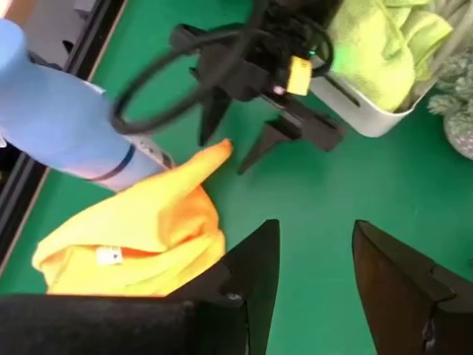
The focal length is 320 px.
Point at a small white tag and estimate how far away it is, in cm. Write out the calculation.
Location: (108, 257)
Endpoints: (96, 256), (122, 256)
Size in pixels = 122 − 96 = 26 px
Real size ≈ 2.3 cm
Depth = focal length × real size ÷ size in pixels = 320 × 2.3 ÷ 26 = 28.3 cm
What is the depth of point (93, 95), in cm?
19.5
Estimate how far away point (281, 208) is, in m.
0.352
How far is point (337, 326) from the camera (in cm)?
32.4
